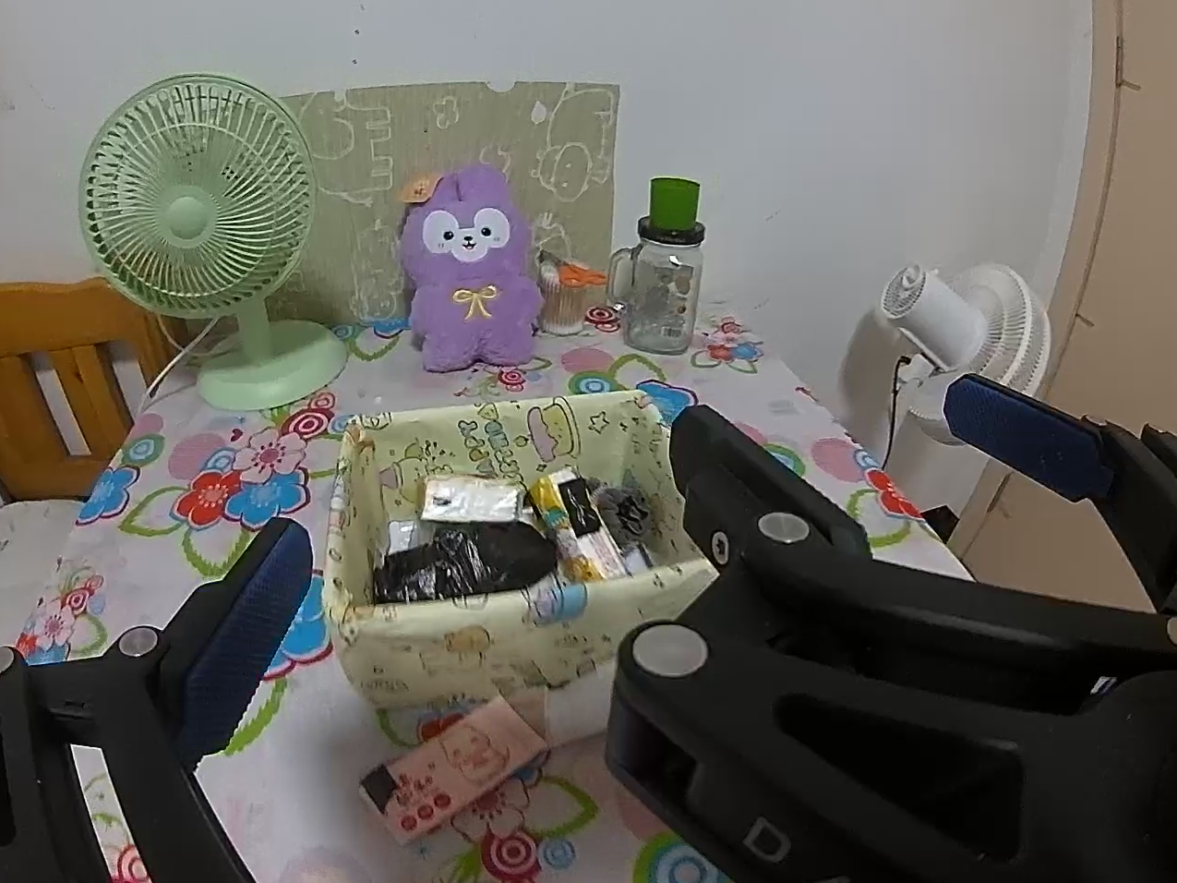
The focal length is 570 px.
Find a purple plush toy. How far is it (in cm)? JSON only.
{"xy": [468, 275], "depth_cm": 56.2}
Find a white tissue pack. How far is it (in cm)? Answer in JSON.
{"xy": [470, 501], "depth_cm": 29.8}
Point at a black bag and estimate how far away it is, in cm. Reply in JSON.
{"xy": [461, 566], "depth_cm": 28.0}
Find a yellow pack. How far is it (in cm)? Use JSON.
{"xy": [577, 525], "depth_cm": 30.2}
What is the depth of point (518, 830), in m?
0.206
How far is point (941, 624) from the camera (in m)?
0.045
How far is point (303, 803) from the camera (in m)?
0.209
